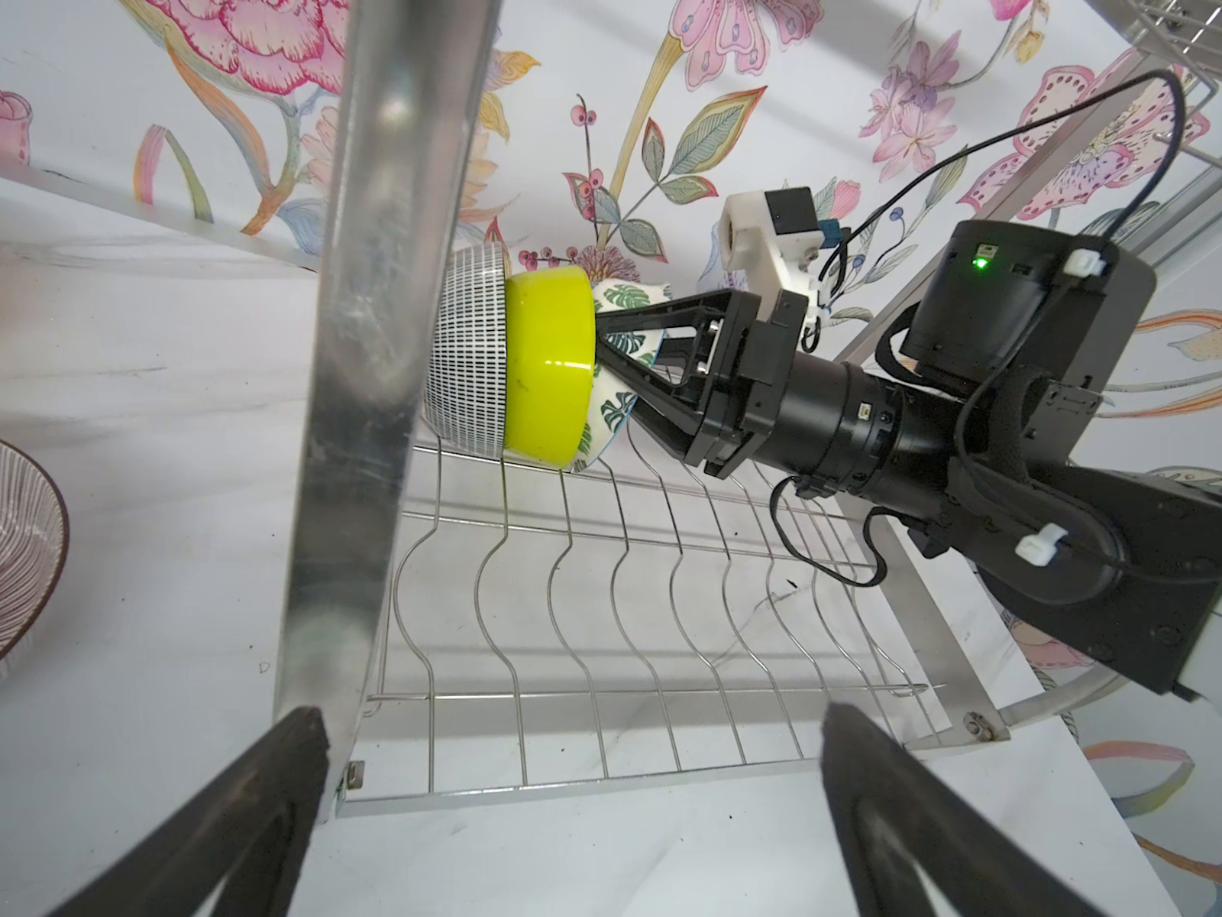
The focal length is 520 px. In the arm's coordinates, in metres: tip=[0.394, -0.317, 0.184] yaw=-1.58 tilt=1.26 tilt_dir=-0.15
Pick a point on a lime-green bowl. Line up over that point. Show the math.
Lime-green bowl: pixel (548, 365)
Spot straight below the gripper: (399, 872)
Error right in the image ≈ 0.014 m
Error up in the image ≈ 0.180 m
Image right, in the arm's axes = (cos(yaw), sin(yaw)) = (cos(-1.58), sin(-1.58)) = (-0.009, -1.000)
Image up, in the arm's axes = (-sin(yaw), cos(yaw)) = (1.000, -0.009)
Move = error right · image right + error up · image up = 0.014 · (-0.009, -1.000) + 0.180 · (1.000, -0.009) = (0.180, -0.016) m
Goal = tip + move = (0.394, -0.317) + (0.180, -0.016) = (0.574, -0.333) m
Distance to move = √(0.180² + (-0.016)²) = 0.181 m
Lined up already (within 0.02 m)? 0.181 ≥ 0.02, so no
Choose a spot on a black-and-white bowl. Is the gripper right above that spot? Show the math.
Black-and-white bowl: pixel (467, 358)
Spot straight below the gripper: (399, 872)
Error right in the image ≈ -0.026 m (as if seen from straight overhead; perspective puts the point's pixel right of the landing spot)
Error up in the image ≈ 0.169 m
Image right, in the arm's axes = (cos(yaw), sin(yaw)) = (cos(-1.58), sin(-1.58)) = (-0.009, -1.000)
Image up, in the arm's axes = (-sin(yaw), cos(yaw)) = (1.000, -0.009)
Move = error right · image right + error up · image up = -0.026 · (-0.009, -1.000) + 0.169 · (1.000, -0.009) = (0.169, 0.024) m
Goal = tip + move = (0.394, -0.317) + (0.169, 0.024) = (0.563, -0.293) m
Distance to move = √(0.169² + 0.024²) = 0.171 m
Lined up (within 0.02 m)? 0.171 ≥ 0.02, so no
